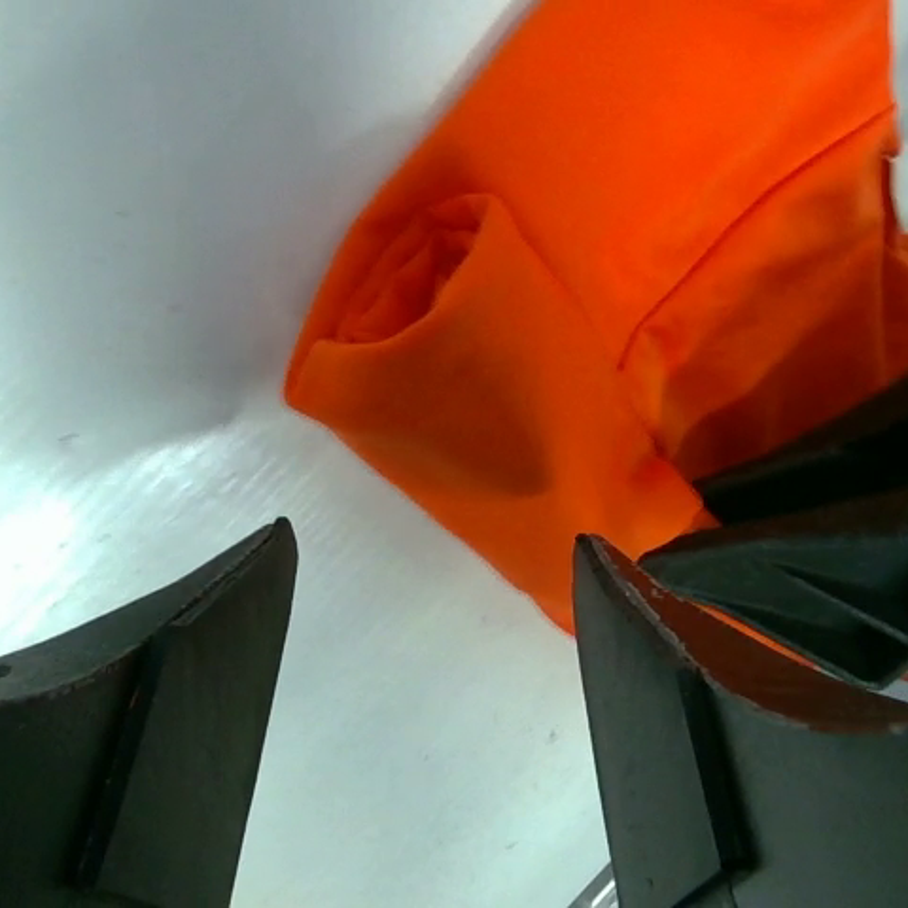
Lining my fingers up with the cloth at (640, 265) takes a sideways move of 0.053 m right.
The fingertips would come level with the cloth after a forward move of 0.088 m.
